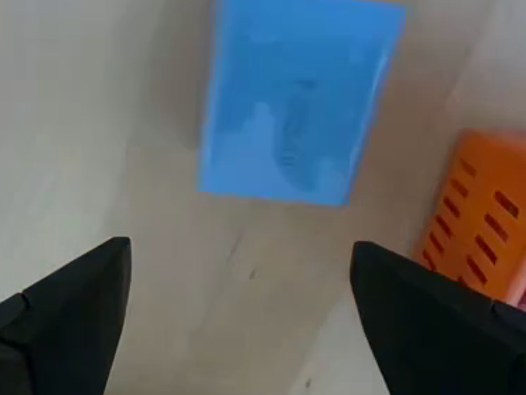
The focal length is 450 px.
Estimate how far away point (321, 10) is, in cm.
10.5
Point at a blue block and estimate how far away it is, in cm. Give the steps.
Pixel: (301, 93)
Edge pixels: (213, 53), (385, 73)
Size in pixels = sqrt((385 - 213)^2 + (73 - 53)^2) = 173 px
Real size ≈ 4.4 cm
Distance = focal length * real size / size in pixels = 450 * 4.4 / 173 = 11.4 cm
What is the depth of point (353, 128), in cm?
11.9
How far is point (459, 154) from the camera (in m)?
0.150
